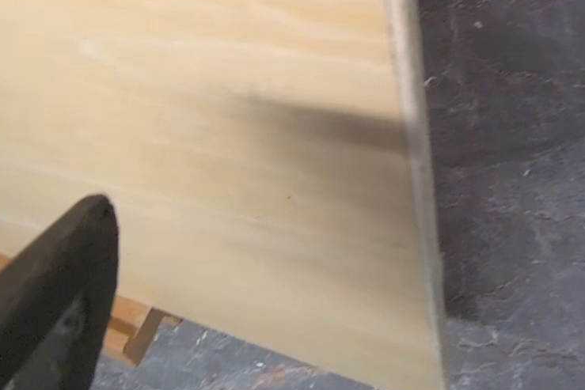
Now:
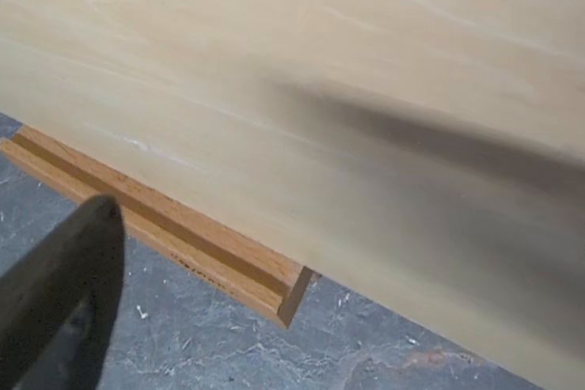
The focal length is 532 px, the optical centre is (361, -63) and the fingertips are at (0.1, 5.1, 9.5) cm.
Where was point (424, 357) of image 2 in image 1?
[269, 378]
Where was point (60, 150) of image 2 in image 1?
out of view
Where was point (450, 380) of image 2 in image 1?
out of view
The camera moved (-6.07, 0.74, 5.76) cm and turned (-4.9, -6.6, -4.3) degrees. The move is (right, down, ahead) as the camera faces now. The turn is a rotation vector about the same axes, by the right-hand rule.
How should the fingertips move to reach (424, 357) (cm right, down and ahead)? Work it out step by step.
Match in image 1: (269, 378)
Lens distortion: small
With the camera's turn undone = (269, 378) rotated by (4.9, 6.6, 4.3) degrees = (306, 295)
Disparity in x = 306 - 424 = -118 px
Pixels from centre = 306 - 361 = -55 px
Depth = (focal length * move right - pixels from centre * move ahead) / disparity = (532 * (-6.07) - (-55) * 5.76) / (-118) = (-3229.24 - (-316.8)) / (-118) = -2912.44 / (-118) = 24.7 cm
Right of the camera ≈ 2.9 cm
Down from the camera ≈ 18.3 cm
Offset = (right, down, depth) - fingertips = (2.9, 18.3, 24.7) - (0.1, 5.1, 9.5) = (2.8, 13.2, 15.2) cm
Between the fingers? no
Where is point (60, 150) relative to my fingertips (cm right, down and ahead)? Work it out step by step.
Match in image 1: out of view, so can't triangulate
Depth by eye ≈ 29.5 cm
Right of the camera ≈ -16.7 cm
Down from the camera ≈ 11.1 cm
Offset = (right, down, depth) - fingertips = (-16.7, 11.1, 29.5) - (0.1, 5.1, 9.5) = (-16.8, 6.0, 20.0) cm
Between the fingers? no
